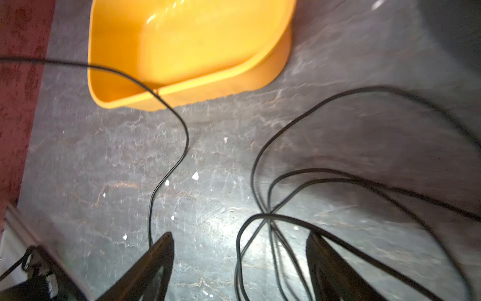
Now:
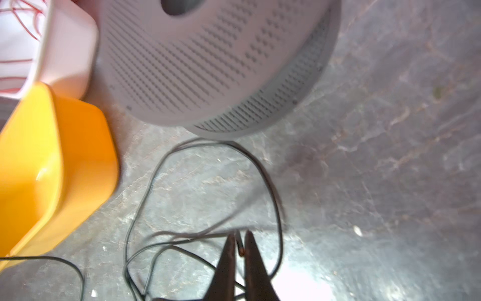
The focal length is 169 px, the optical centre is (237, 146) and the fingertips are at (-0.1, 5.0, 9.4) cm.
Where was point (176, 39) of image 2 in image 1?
out of view
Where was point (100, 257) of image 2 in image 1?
[217, 146]
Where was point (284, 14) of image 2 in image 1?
out of view
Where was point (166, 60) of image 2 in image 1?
out of view
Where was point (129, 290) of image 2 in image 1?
[250, 195]
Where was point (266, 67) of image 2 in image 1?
out of view
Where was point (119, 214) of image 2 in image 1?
[262, 113]
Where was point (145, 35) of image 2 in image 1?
out of view
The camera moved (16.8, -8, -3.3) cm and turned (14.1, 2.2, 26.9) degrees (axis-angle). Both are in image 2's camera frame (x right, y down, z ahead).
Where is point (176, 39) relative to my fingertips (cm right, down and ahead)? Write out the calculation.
Same point in image 1: out of view, so can't triangulate
Depth by eye ≈ 11.4 cm
Right of the camera ≈ -4.1 cm
Down from the camera ≈ -6.7 cm
Offset = (right, down, depth) - fingertips = (-4.1, -6.7, 11.4) - (-0.1, 5.0, 9.4) = (-4.0, -11.7, 2.0) cm
If I closed now, would that point be between the fingertips? no
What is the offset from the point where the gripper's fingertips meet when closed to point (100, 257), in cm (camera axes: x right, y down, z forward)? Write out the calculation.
Same point in image 1: (217, 146)
Lens distortion: small
Without the rotation = (217, 146) rotated by (-14.1, -2.2, -26.9) degrees = (222, 198)
Parallax in x = 222 - 100 = 122 px
Pixels from centre = 222 - 237 = -15 px
Depth = (focal length × move right - pixels from centre × move ahead) / parallax = (169 × 16.8 - (-15) × (-3.3)) / 122 = (2839.2 - 49.5) / 122 = 2789.7 / 122 = 22.9 cm
Right of the camera ≈ -18.6 cm
Down from the camera ≈ 14.1 cm
Offset = (right, down, depth) - fingertips = (-18.6, 14.1, 22.9) - (-0.1, 5.0, 9.4) = (-18.5, 9.1, 13.5) cm
If I closed now, would that point be between the fingertips? no
